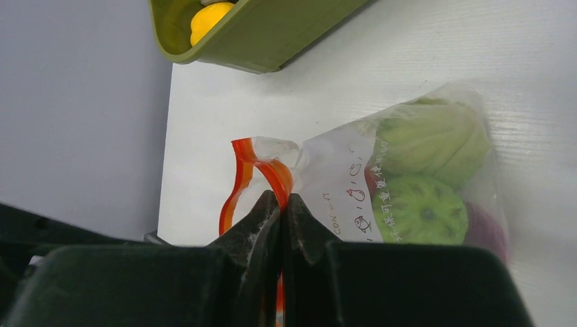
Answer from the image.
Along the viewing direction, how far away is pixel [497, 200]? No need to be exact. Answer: 0.29m
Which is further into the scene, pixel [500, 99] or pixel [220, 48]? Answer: pixel [220, 48]
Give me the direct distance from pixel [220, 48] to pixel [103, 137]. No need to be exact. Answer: 0.41m
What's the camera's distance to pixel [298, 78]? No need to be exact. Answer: 0.45m
